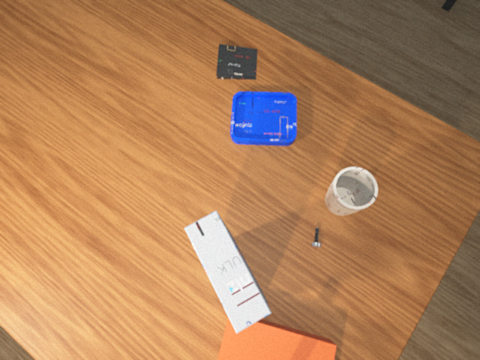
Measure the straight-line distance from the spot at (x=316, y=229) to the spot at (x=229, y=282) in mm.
213
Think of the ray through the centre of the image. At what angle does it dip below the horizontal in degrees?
73
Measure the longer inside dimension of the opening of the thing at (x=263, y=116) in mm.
84
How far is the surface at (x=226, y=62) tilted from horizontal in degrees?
10
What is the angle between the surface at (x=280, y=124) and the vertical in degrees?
90
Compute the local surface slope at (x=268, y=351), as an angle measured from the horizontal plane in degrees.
0
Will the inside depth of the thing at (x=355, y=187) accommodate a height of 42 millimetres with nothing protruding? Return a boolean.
true
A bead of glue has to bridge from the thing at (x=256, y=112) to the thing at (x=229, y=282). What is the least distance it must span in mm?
133
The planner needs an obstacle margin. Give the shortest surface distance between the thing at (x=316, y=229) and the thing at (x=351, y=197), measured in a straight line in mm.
28
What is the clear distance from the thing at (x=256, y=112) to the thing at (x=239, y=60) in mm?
29
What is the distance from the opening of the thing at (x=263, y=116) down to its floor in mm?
8
